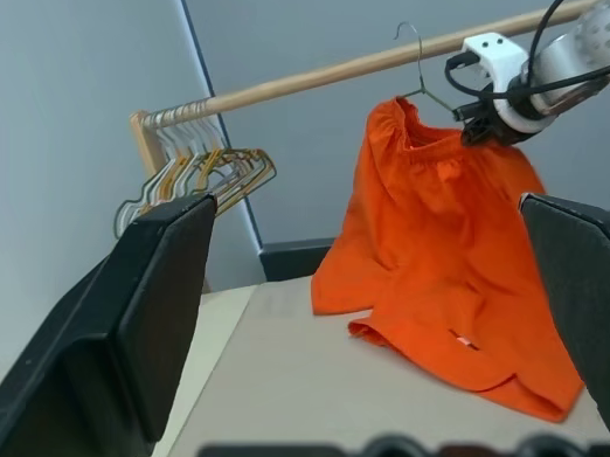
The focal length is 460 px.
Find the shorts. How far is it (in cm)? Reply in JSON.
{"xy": [442, 220], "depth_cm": 59.2}
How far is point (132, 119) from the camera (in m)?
0.769
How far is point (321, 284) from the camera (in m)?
0.653
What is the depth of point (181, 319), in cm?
8.0
